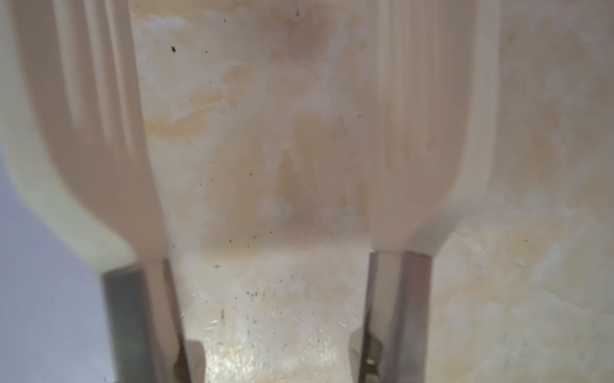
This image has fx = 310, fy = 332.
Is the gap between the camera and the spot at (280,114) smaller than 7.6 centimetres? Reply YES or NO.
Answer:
NO
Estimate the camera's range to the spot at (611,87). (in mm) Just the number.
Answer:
177
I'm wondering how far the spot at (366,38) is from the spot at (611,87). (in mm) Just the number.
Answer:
135
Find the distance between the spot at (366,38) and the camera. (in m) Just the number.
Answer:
0.15
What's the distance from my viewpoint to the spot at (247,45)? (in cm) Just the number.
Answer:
14
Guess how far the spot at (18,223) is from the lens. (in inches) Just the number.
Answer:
5
